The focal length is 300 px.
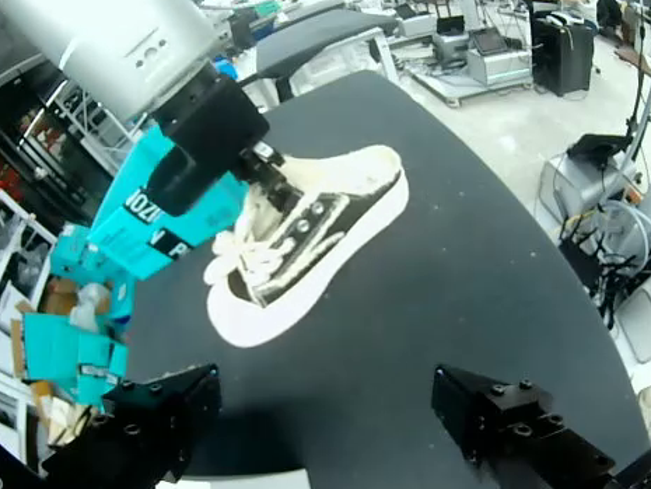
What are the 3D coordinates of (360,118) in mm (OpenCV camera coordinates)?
(69, -254, 555)

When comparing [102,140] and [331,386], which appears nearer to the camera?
[331,386]

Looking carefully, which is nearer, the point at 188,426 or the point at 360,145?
the point at 188,426

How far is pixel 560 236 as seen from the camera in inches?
32.37

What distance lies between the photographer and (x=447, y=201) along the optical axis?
14.24 inches

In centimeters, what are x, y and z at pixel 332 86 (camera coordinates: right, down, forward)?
(1.8, -42.3, 71.0)

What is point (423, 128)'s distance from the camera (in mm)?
469

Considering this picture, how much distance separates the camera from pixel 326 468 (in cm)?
22.9

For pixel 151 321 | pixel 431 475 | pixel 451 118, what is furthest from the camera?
pixel 451 118

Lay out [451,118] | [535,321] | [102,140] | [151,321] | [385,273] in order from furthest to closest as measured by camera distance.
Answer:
[102,140] > [451,118] > [151,321] > [385,273] > [535,321]

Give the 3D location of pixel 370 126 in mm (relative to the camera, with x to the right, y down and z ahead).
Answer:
(84, -223, 525)

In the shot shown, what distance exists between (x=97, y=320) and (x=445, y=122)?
7.918 feet

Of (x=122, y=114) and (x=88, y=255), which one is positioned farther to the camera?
(x=88, y=255)

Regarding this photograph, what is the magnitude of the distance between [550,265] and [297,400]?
1.043 feet

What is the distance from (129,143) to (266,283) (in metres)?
4.11

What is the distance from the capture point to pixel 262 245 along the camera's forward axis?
0.806ft

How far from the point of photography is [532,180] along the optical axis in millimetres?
1145

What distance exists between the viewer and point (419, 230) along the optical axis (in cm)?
35.3

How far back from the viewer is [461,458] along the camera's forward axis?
0.19 meters

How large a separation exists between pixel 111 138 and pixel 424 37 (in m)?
4.02

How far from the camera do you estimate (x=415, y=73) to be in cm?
195.3

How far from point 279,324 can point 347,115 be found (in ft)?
1.55

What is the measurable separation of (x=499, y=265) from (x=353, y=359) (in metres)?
0.19
